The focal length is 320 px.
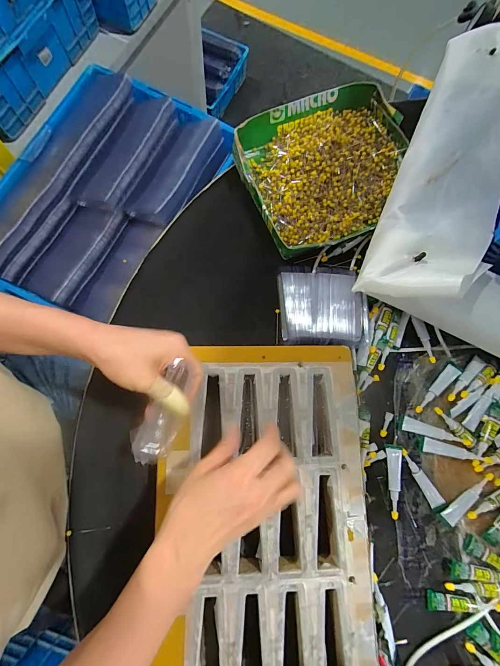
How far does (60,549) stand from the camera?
0.989 ft

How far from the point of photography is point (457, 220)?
1.241 ft

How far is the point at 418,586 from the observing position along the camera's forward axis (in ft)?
1.239

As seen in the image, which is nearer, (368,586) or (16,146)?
(368,586)

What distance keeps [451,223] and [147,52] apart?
1.042 metres

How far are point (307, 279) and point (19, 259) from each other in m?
0.537

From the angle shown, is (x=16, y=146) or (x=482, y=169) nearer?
(x=482, y=169)

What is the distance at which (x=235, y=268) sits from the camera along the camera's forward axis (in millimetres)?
436

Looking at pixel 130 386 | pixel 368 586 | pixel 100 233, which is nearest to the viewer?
pixel 130 386

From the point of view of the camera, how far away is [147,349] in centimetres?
28.4

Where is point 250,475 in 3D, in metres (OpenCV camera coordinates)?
(0.001, 0.118, 0.263)

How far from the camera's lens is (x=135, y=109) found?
64.8cm

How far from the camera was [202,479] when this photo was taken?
270 millimetres

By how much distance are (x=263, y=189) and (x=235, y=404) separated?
1.001 ft

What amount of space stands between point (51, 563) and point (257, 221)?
451 mm

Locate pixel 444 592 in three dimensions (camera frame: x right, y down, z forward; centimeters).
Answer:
(23.0, 30.8, 37.5)

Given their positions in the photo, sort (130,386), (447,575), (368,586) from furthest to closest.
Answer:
(447,575), (368,586), (130,386)

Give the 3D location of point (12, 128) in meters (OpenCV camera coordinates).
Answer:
(-0.469, -0.405, 0.627)

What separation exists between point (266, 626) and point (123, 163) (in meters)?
0.735

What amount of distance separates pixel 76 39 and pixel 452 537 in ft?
3.592

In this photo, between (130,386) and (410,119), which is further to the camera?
(410,119)

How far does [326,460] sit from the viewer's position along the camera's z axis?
36.0 cm

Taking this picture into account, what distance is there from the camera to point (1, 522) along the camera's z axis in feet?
0.692
